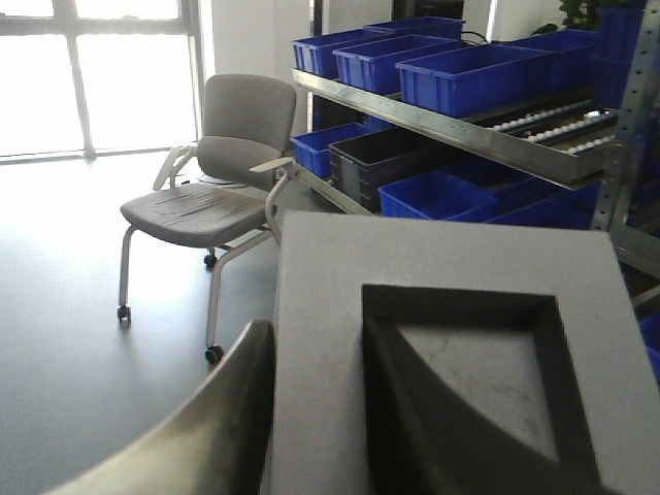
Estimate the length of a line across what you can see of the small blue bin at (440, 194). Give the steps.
Actual span ≈ 47.8 cm
Endpoints: (378, 191), (494, 198)
Span in pixels = √((494 - 378)² + (198 - 191)²) = 116 px
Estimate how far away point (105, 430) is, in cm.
147.3
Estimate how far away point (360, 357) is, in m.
0.114
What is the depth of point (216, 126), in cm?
203.5
